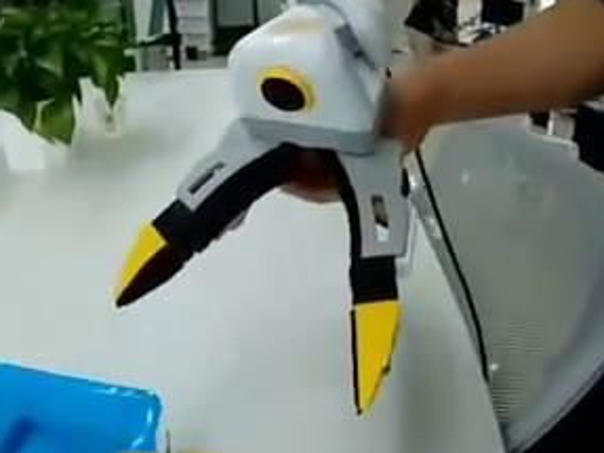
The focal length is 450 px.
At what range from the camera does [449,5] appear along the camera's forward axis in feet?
16.551

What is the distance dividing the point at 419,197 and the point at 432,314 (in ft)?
0.854

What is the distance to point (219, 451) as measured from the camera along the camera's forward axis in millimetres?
256

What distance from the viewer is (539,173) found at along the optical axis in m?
0.439

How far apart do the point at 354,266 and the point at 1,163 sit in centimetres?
80.3

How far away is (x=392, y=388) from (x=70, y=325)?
0.277m

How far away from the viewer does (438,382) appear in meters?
0.330

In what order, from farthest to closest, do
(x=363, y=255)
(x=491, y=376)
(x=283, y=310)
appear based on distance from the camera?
(x=283, y=310)
(x=491, y=376)
(x=363, y=255)

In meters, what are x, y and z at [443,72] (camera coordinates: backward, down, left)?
(-0.268, -0.097, -0.096)

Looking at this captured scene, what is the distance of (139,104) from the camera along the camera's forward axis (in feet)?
3.787

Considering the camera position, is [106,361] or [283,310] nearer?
[106,361]

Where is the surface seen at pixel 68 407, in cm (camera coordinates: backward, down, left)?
(-23.4, 11.5, 14.1)

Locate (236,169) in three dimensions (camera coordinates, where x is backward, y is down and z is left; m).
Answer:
(-0.244, -0.032, 0.036)

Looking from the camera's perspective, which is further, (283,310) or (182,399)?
(283,310)

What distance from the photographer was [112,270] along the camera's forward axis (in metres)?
0.426

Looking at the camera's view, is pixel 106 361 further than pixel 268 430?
Yes

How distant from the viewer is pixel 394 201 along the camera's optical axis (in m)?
0.221

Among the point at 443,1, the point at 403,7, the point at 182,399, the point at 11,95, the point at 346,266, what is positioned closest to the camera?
the point at 182,399

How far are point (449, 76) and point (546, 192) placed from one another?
0.227m

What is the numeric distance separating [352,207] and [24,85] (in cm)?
57.8

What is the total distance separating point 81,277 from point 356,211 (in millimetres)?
320

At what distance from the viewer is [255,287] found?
42.4 centimetres

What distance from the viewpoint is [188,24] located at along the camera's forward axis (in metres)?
5.698
